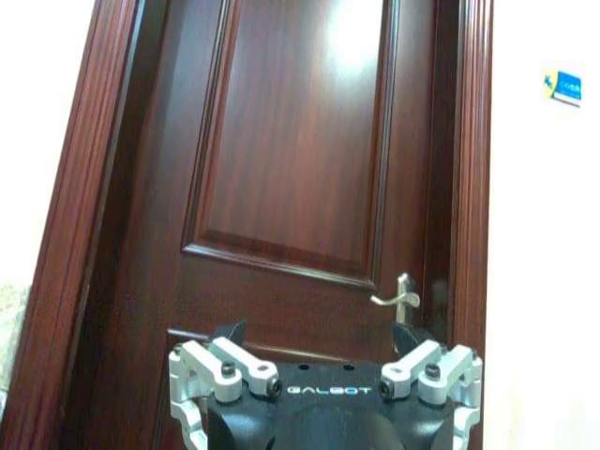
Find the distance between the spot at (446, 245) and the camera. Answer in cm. Depth: 69.4 cm.
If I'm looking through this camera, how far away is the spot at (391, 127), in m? Approximately 0.783 m.
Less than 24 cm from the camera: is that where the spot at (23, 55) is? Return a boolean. false
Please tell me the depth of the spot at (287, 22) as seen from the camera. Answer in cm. About 76.2 cm.
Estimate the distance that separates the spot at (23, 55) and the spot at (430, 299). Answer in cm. Just about 91.0 cm.
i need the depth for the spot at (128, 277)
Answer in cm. It's roughly 62.7 cm from the lens.
